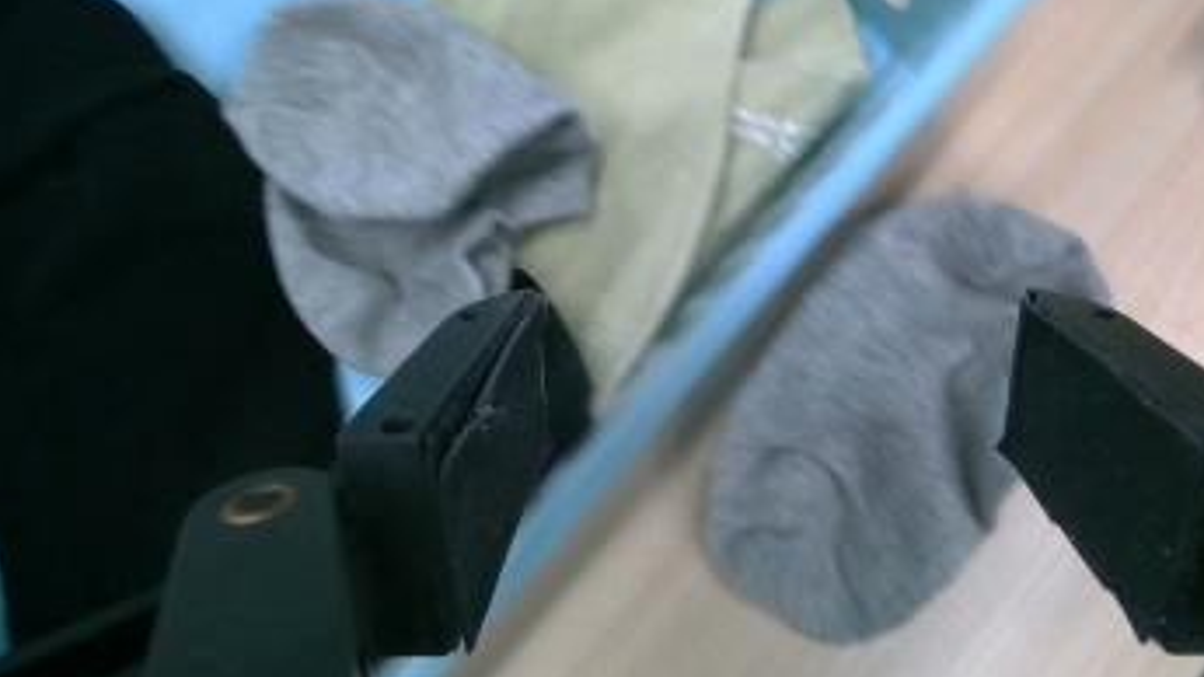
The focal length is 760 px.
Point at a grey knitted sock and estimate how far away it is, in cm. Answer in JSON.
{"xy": [860, 476], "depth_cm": 20.6}
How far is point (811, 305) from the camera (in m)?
0.200
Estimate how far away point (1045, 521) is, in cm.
22.6
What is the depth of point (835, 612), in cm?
20.7
